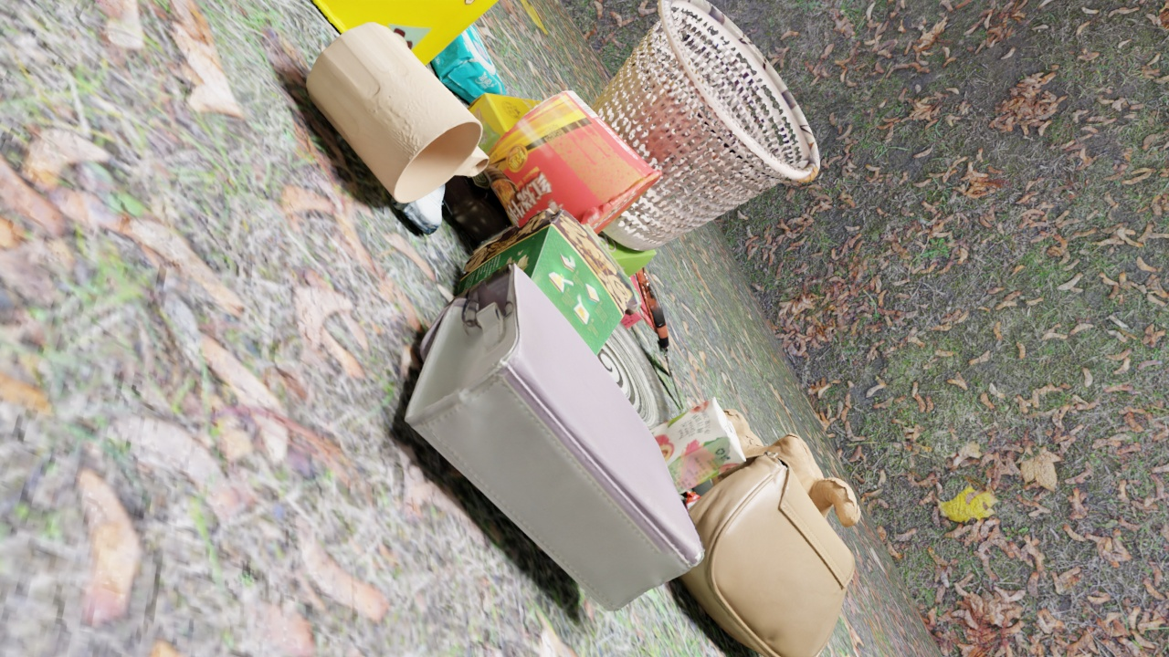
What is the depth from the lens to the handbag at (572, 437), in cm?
55.7
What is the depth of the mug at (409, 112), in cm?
63.5
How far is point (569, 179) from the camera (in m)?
0.864
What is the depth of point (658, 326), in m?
1.087
